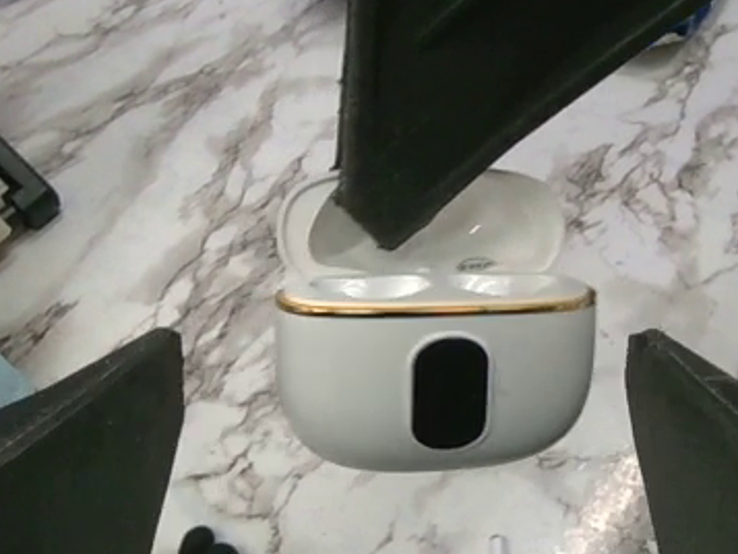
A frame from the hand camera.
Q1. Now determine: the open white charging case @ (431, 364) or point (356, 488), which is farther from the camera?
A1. point (356, 488)

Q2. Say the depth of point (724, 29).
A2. about 51.0 cm

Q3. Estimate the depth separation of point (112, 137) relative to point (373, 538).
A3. about 20.1 cm

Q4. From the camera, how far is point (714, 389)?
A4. about 10.8 cm

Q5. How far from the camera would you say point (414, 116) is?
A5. about 13.8 cm

